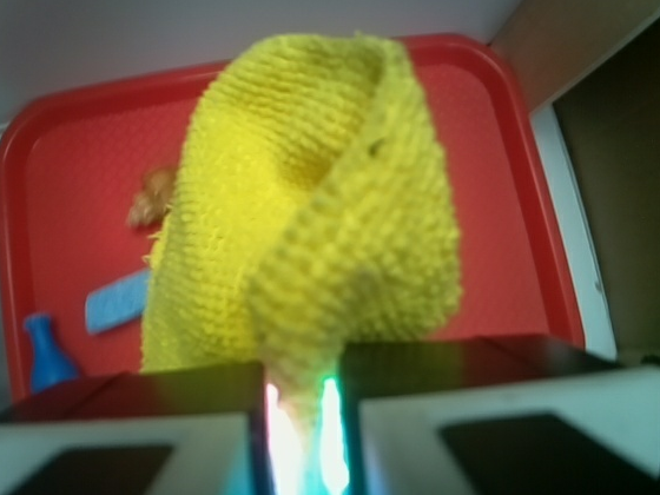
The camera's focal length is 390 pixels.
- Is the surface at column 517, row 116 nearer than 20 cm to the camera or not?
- no
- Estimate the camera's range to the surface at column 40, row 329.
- Approximately 24.5 cm.
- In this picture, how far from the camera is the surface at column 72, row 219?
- 26.6 cm.
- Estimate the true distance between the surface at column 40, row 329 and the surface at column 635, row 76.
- It's about 42.5 cm.
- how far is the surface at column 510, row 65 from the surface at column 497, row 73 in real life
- Around 1.1 cm.
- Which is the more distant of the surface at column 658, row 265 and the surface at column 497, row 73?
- My answer is the surface at column 497, row 73.
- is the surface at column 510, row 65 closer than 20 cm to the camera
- no
